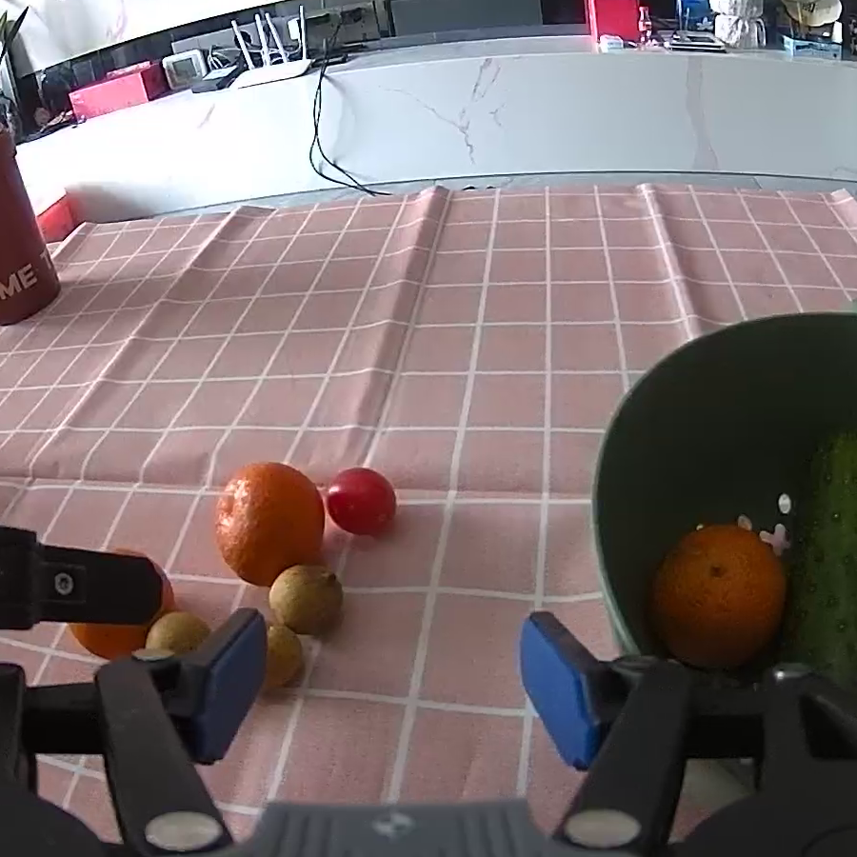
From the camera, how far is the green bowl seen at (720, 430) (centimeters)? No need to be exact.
23 cm
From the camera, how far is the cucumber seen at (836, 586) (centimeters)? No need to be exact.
18 cm
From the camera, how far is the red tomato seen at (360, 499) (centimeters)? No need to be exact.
27 cm
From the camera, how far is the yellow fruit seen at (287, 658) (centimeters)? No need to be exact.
23 cm
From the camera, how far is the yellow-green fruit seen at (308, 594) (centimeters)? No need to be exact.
24 cm
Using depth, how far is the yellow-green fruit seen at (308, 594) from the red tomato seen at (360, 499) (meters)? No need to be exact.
0.05 m
